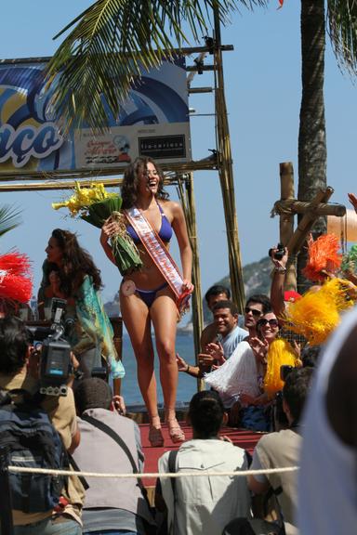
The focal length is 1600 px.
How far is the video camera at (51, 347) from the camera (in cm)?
654.8
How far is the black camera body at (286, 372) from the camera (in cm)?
876.0
